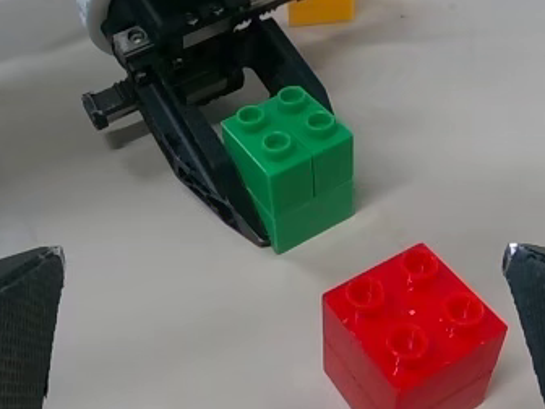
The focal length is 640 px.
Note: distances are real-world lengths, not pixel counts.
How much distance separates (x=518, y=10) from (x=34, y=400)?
277 mm

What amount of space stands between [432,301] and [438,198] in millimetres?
85

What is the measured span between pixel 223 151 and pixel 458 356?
0.344 ft

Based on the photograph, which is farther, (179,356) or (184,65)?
(184,65)

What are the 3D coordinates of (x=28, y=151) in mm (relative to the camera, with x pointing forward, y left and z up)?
(258, 101, 22)

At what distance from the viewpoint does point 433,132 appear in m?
0.245

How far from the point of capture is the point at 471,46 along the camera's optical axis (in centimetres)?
28.1

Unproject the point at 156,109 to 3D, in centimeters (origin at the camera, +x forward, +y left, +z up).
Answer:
(22.2, 4.1, 3.3)

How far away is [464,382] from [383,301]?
2.7 centimetres

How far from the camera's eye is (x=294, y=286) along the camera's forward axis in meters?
0.202

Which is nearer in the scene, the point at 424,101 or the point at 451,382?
the point at 451,382

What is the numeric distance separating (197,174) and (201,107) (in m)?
0.060

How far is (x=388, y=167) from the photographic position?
9.27 inches

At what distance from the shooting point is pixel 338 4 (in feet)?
0.971

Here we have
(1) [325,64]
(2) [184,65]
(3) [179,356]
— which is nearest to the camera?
(3) [179,356]

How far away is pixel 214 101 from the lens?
26.9 cm

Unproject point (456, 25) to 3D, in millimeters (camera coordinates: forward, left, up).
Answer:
(293, -82, 80)

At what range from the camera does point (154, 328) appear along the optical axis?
0.635ft

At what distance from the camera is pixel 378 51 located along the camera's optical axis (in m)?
0.284

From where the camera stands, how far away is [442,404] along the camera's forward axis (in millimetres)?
151

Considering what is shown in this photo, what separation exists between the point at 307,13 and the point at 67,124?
0.395ft

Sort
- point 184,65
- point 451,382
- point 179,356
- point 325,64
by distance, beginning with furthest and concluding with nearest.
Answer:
point 325,64
point 184,65
point 179,356
point 451,382
